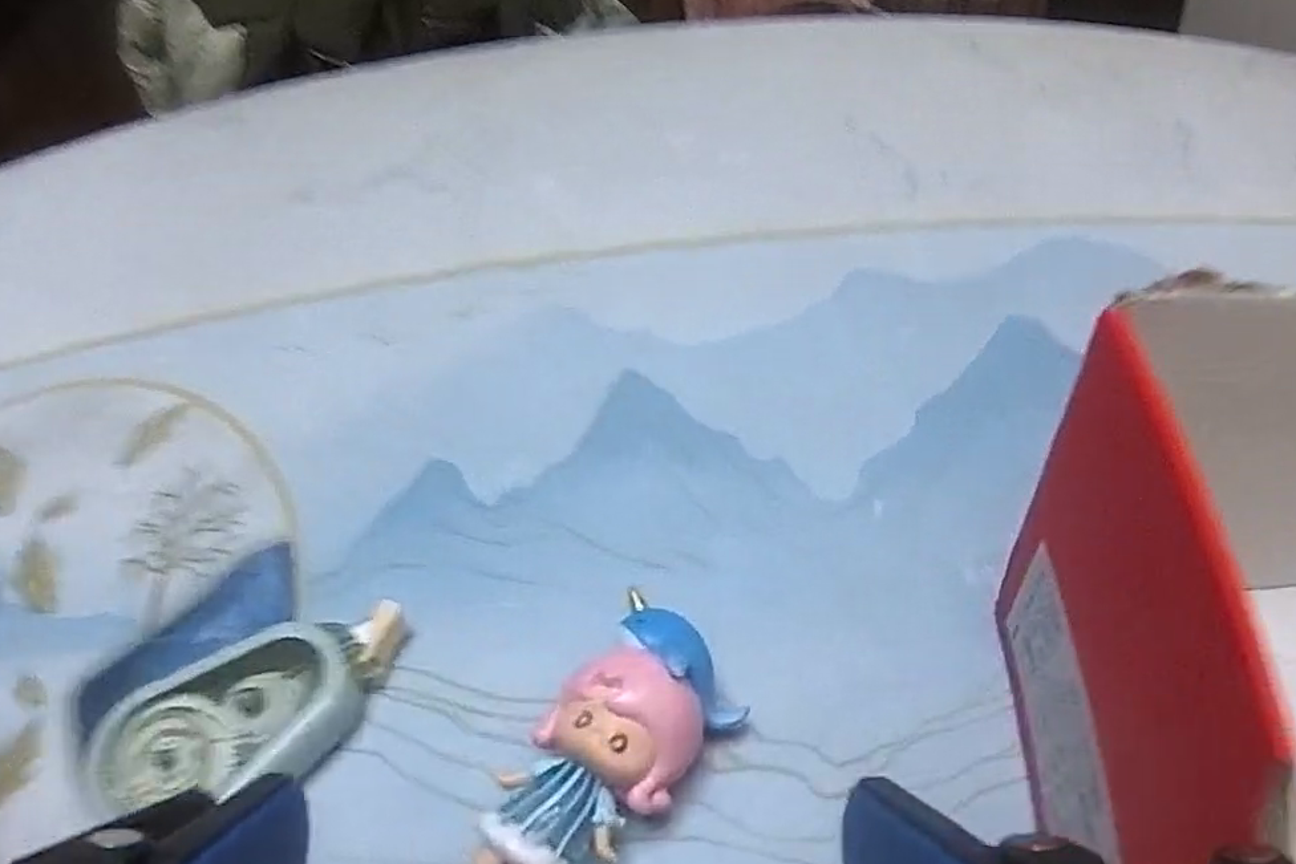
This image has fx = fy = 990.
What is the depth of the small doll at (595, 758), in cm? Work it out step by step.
True size ≈ 3.4 cm
Edges: (542, 719), (665, 810)
Apparent size = √((665 − 542)² + (810 − 719)²) = 153 px
Distance = focal length × true size / apparent size = 990 × 3.4 / 153 = 22.0 cm
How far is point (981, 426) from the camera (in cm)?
28.4
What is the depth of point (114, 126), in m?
2.03
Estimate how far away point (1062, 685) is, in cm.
19.7
